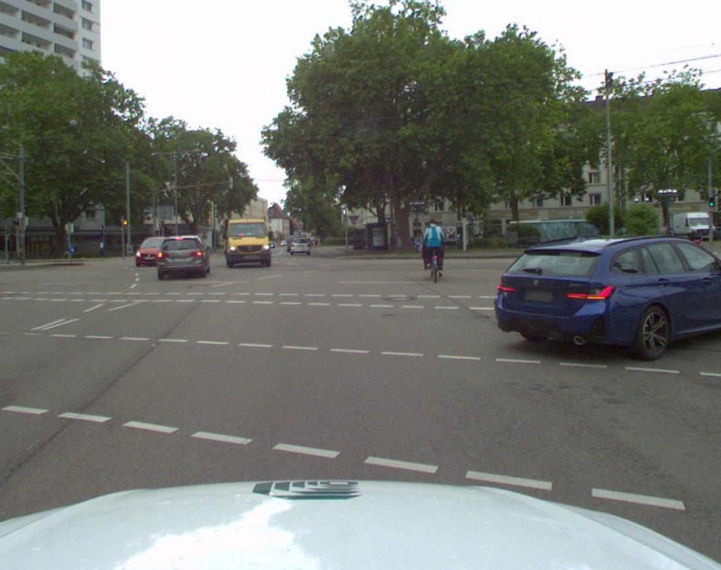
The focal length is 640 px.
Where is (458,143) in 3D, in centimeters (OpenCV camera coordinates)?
(669, -1006, 4635)

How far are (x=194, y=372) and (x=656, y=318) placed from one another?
5505 millimetres

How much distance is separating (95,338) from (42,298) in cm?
881

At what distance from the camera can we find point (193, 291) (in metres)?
17.8

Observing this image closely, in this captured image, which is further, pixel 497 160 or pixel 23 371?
pixel 497 160

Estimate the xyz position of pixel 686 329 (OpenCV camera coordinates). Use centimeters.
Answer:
(400, 52, 856)

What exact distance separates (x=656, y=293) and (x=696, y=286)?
900 millimetres

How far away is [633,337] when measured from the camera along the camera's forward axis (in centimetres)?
792

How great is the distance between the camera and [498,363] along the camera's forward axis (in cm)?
790

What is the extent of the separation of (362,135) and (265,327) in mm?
34891

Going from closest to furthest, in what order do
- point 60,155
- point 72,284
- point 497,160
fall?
point 72,284 → point 497,160 → point 60,155

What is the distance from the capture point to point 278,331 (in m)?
10.3

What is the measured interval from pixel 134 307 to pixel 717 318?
36.6 feet

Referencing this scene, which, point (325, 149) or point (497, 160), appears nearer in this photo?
point (325, 149)

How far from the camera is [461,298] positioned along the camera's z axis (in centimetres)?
1442

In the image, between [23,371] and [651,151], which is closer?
[23,371]

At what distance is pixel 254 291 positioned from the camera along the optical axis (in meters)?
17.1

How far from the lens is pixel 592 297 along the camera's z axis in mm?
7593

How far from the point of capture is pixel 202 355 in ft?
27.4

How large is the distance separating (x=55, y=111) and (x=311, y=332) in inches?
2256

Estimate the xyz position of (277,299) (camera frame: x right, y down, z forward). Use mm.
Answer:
(-2015, 317, 14907)

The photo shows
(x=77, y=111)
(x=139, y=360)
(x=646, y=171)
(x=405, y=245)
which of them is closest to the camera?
(x=139, y=360)

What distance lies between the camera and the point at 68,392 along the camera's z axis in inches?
251
